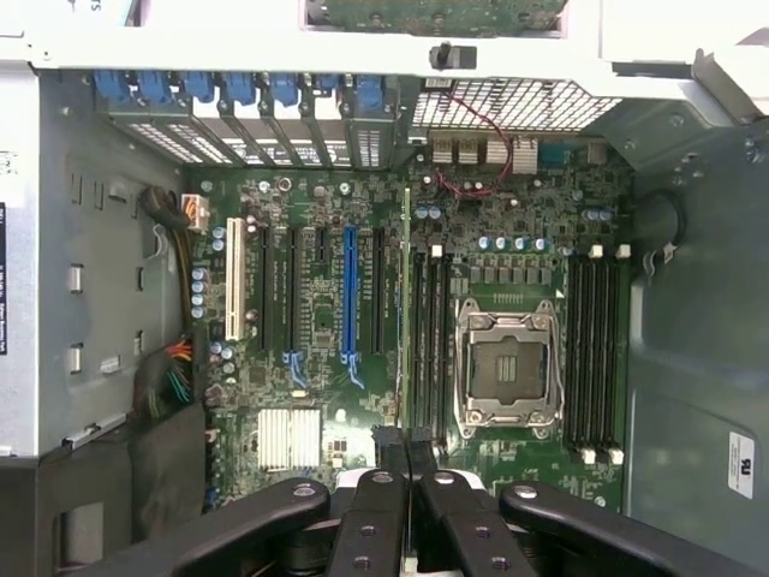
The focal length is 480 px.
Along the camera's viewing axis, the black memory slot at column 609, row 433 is 34.8 centimetres out.
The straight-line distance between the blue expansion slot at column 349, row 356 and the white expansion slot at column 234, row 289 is 9.3 centimetres.
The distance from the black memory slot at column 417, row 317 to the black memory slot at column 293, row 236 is 10.7 centimetres.
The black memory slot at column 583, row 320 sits 34.8 centimetres from the camera.
